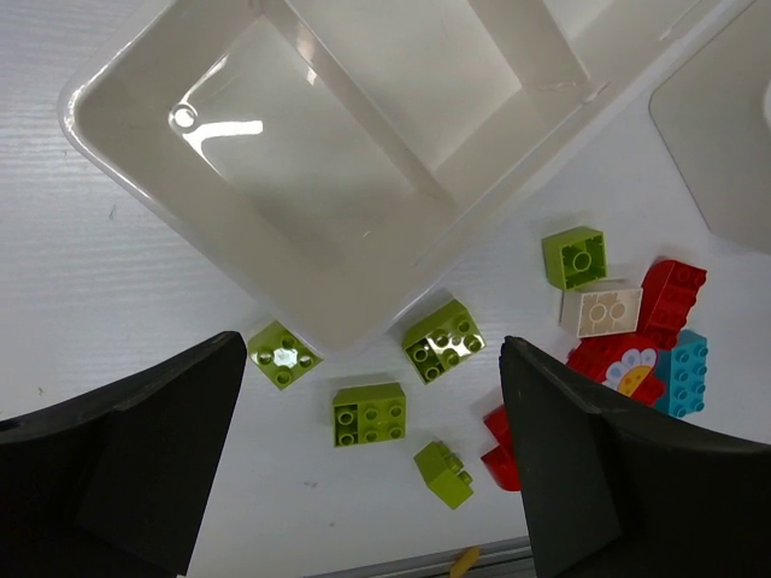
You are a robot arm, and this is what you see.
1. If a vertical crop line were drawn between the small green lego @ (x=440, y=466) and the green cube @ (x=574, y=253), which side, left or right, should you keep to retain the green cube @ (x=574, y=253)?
right
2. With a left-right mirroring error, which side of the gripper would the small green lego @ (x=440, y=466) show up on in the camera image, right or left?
left
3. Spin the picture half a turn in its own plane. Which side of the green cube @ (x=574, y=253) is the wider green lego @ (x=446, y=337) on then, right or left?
right
